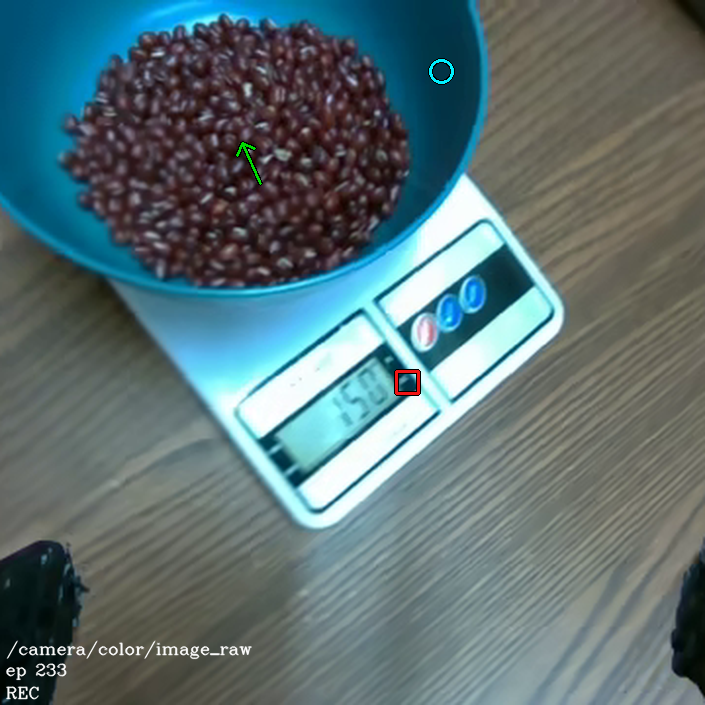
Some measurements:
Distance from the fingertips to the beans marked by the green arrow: 0.188 metres.
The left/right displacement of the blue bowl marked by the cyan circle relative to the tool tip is 0.020 metres right.
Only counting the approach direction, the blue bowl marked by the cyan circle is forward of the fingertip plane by 0.186 metres.
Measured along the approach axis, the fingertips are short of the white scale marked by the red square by 0.167 metres.
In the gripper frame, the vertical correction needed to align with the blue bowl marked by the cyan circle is 0.063 metres up.
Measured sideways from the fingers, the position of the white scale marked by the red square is 0.008 metres right.
